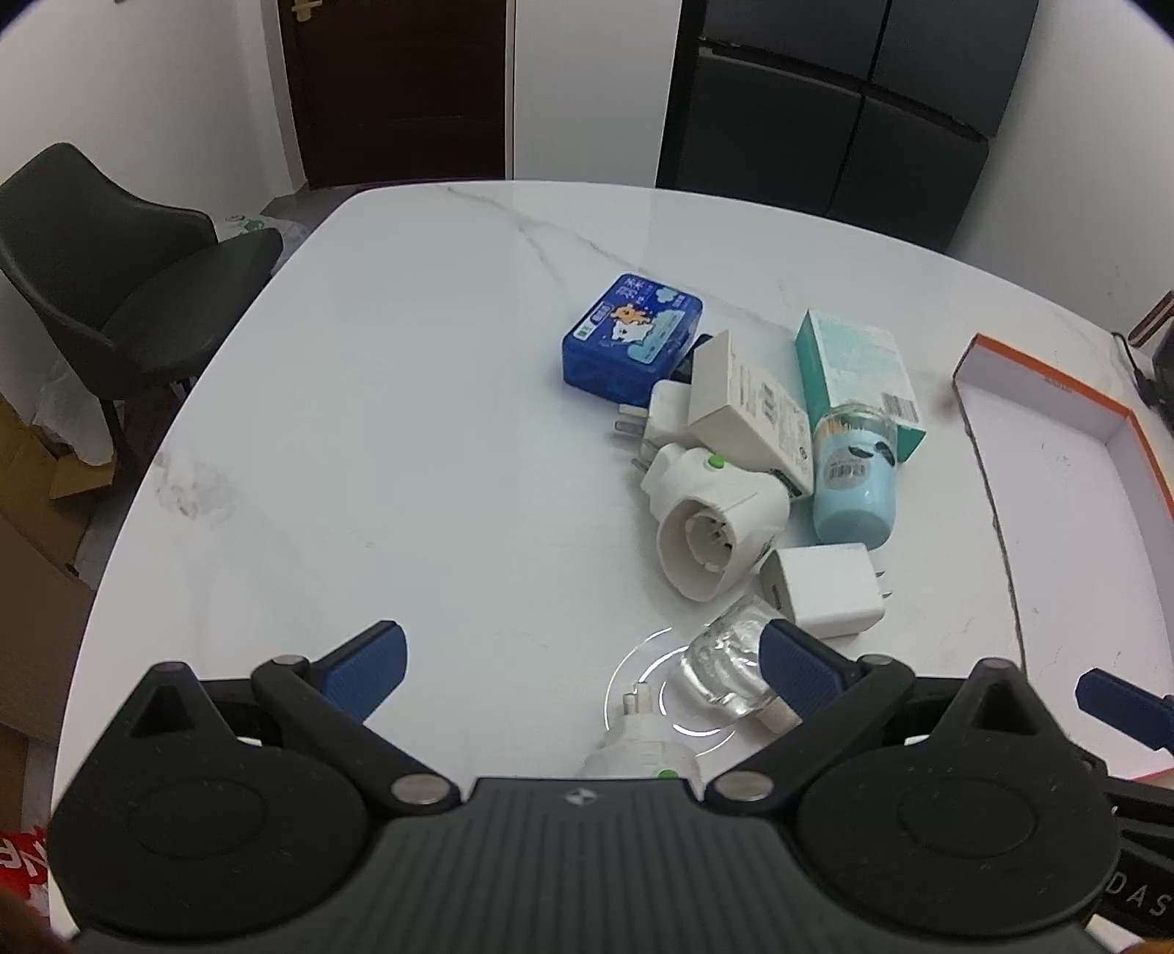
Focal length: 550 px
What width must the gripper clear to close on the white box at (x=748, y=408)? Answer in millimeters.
Approximately 87 mm.
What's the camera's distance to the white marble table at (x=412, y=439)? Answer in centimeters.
Roughly 29.0 cm from the viewpoint.
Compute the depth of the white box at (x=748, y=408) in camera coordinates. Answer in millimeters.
Close to 241 mm.
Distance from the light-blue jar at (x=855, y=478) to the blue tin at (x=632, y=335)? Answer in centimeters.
approx 14.5 cm
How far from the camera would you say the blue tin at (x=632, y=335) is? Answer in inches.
I'd say 11.9 in.
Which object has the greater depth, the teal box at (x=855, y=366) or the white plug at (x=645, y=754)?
Farther: the teal box
